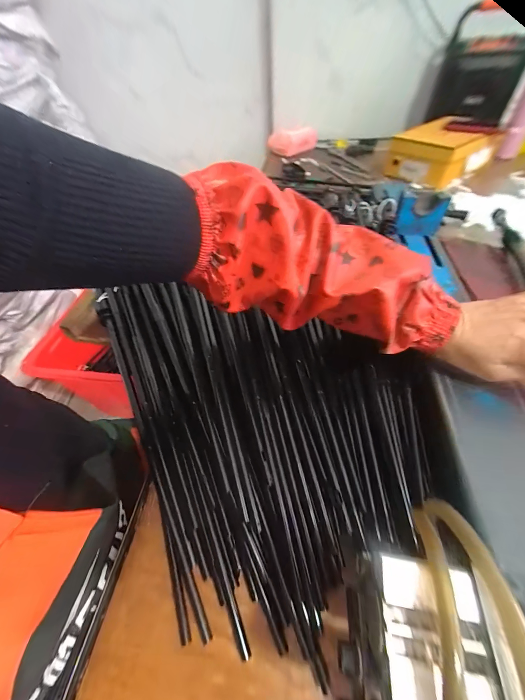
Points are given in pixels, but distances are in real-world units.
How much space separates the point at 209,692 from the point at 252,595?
6.5 cm

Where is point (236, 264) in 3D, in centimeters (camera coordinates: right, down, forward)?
(-2.1, -6.7, 21.0)

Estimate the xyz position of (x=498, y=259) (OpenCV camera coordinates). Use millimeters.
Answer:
(386, -148, 436)

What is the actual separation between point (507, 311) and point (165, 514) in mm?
380

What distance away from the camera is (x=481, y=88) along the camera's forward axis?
0.846 metres

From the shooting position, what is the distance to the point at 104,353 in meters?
1.013

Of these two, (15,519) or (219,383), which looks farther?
(219,383)

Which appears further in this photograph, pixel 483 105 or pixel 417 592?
pixel 483 105

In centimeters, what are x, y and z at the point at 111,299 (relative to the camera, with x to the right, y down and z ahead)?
(-23.9, -8.1, 42.2)

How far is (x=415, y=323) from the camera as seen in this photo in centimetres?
24.0

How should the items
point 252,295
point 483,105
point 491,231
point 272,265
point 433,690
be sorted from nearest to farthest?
point 433,690
point 272,265
point 252,295
point 491,231
point 483,105

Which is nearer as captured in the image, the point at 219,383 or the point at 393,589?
the point at 393,589

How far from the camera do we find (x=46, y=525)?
5.62 inches

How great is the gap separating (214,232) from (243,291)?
61 millimetres

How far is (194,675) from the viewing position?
212mm

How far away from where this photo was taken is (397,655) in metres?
0.110

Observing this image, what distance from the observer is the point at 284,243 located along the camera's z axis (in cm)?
20.2

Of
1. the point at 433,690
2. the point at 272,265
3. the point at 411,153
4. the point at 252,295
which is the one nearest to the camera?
the point at 433,690

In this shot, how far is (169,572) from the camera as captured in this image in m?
0.254

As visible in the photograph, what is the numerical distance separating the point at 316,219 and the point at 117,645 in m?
0.395

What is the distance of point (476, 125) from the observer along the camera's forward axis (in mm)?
840

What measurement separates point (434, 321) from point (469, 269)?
11.84 inches

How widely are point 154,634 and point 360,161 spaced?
1.303m
